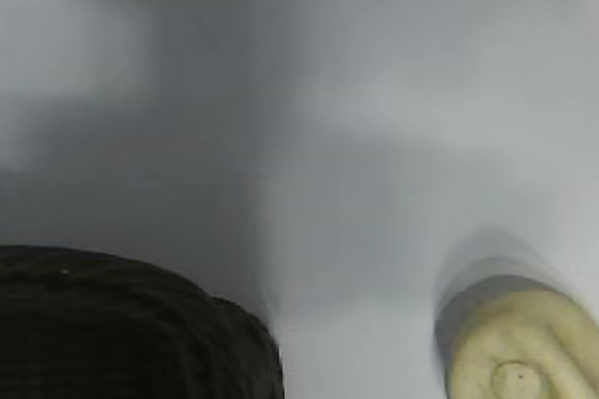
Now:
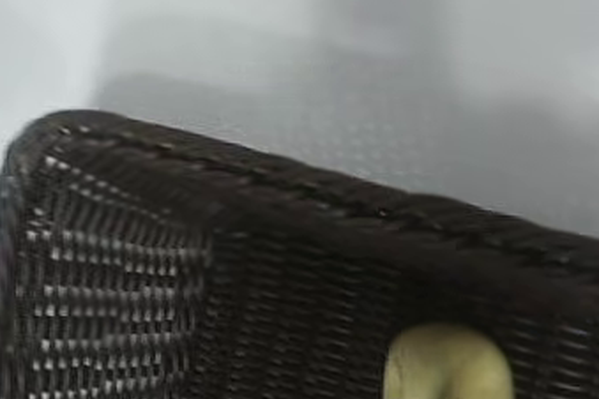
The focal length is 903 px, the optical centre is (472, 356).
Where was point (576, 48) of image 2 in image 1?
[63, 35]
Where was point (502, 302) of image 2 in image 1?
[51, 318]
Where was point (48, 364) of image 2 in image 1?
out of view
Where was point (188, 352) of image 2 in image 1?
out of view
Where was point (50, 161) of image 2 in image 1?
out of view
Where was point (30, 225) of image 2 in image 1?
out of view
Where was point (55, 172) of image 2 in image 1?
out of view
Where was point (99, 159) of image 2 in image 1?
out of view
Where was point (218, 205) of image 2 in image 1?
out of view
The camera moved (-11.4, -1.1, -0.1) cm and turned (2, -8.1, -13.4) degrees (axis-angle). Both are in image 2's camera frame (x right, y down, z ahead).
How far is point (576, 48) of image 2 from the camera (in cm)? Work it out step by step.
Match in image 1: (63, 35)
Lens distortion: small
Without the rotation = (63, 35) rotated by (-2, 8.1, 13.4) degrees = (287, 17)
Shift in x = 287 - 576 = -289 px
Pixels from centre = 287 - 472 = -185 px
Depth = (focal length · move right - pixels from centre · move ahead) / shift = (903 · (-11.4) - (-185) · (-0.1)) / (-289) = (-10294.2 - 18.5) / (-289) = -10312.7 / (-289) = 35.7 cm
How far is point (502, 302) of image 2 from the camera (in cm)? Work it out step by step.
Match in image 1: (51, 318)
Lens distortion: small
Without the rotation = (51, 318) rotated by (-2, 8.1, 13.4) degrees = (213, 274)
Shift in x = 213 - 502 = -289 px
Pixels from centre = 213 - 472 = -259 px
Depth = (focal length · move right - pixels from centre · move ahead) / shift = (903 · (-11.4) - (-259) · (-0.1)) / (-289) = (-10294.2 - 25.9) / (-289) = -10320.1 / (-289) = 35.7 cm
